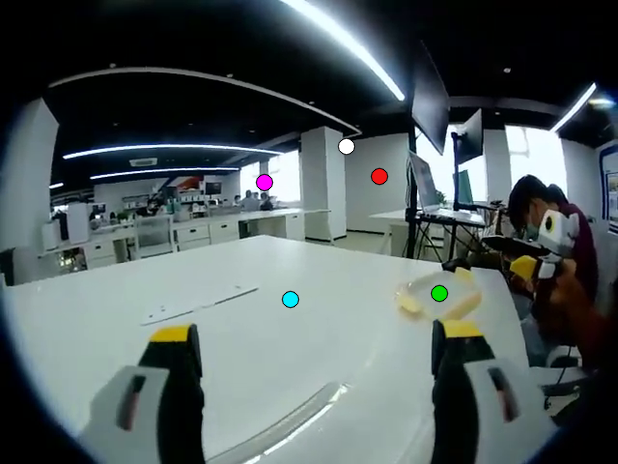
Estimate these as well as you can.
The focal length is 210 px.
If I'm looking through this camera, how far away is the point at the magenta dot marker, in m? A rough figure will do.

5.9

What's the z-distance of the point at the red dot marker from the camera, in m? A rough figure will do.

4.8

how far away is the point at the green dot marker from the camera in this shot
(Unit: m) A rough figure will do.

0.4

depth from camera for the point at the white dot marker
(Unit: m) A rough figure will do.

5.2

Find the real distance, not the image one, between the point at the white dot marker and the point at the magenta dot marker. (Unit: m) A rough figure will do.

2.6

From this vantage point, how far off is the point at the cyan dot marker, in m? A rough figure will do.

0.4

